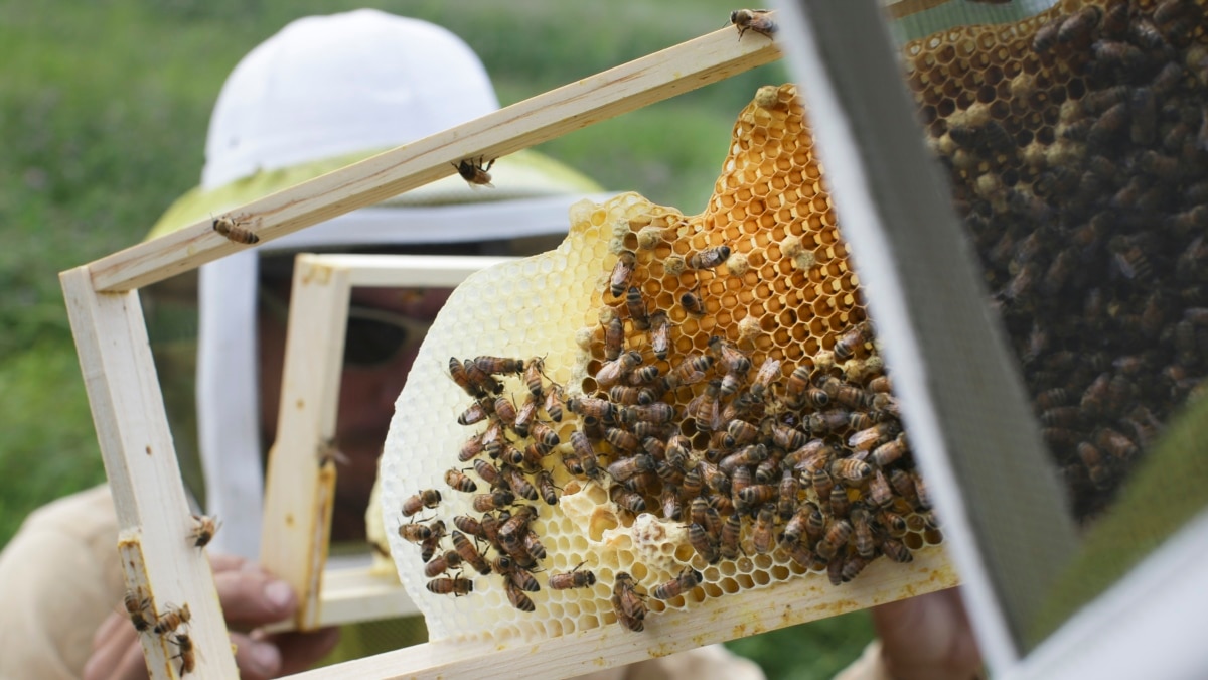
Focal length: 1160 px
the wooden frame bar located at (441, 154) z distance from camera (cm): 35
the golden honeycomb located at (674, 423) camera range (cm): 36
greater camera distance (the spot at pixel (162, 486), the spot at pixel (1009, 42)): spot at pixel (162, 486)
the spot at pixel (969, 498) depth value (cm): 22
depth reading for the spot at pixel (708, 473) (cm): 34
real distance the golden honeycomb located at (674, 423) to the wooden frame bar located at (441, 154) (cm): 11
